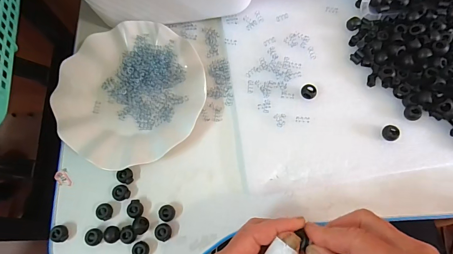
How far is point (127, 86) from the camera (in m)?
0.362
